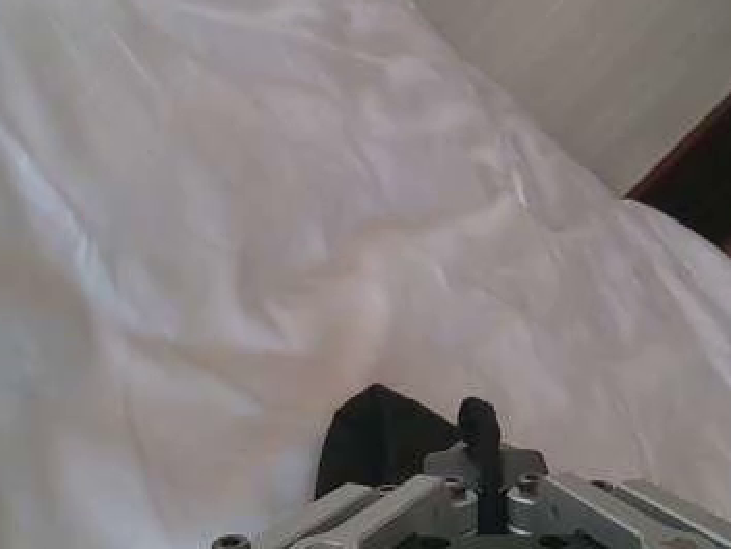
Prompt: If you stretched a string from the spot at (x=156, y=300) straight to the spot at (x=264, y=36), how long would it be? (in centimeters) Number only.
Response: 32.1

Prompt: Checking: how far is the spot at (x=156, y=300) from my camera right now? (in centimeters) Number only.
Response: 25.3

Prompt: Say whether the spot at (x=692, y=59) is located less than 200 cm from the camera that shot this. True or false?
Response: False.

